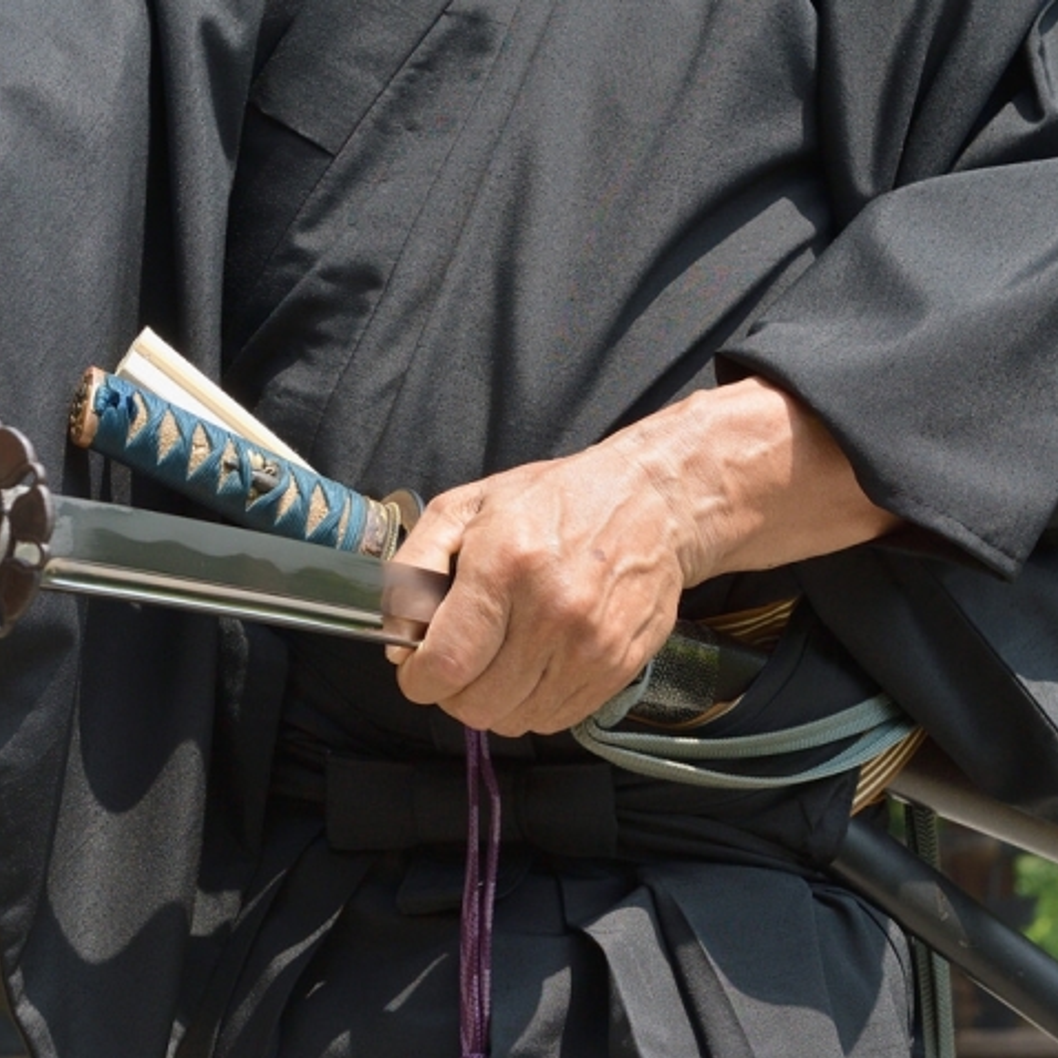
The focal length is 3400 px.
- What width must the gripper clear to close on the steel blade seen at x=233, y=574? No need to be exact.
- 3 centimeters.
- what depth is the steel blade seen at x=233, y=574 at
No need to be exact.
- 120 centimeters.
